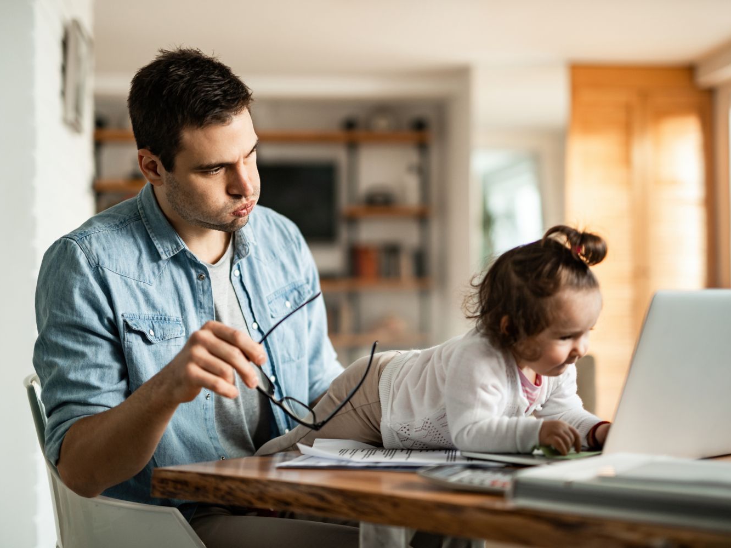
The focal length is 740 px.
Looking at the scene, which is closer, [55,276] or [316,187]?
[55,276]

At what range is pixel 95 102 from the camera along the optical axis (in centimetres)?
678

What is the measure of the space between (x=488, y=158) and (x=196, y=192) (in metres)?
6.12

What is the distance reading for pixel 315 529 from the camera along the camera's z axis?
3.61ft

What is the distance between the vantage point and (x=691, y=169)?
19.5ft

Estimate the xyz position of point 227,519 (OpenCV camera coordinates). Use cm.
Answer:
(-22, 39, 117)

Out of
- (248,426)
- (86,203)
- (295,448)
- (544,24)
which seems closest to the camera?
(295,448)

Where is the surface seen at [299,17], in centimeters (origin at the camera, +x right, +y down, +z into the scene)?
(-45, -173, 496)

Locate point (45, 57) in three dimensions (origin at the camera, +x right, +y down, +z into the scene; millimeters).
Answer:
(-1230, -833, 2838)

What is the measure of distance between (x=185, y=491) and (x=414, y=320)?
20.5 ft

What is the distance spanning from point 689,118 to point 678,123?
0.11 m

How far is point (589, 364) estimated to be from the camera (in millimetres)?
1489

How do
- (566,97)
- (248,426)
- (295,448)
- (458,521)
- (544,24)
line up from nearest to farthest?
(458,521)
(295,448)
(248,426)
(544,24)
(566,97)

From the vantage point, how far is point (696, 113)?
19.7 ft

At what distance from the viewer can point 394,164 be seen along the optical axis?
6.99 meters

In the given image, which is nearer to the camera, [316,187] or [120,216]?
[120,216]

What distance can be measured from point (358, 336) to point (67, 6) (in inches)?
161

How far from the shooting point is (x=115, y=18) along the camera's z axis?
4.95 m

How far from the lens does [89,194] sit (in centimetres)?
406

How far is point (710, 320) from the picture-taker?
90 cm

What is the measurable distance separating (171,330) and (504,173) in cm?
627

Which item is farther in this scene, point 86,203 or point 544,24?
point 544,24

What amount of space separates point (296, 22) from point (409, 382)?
4.44 m
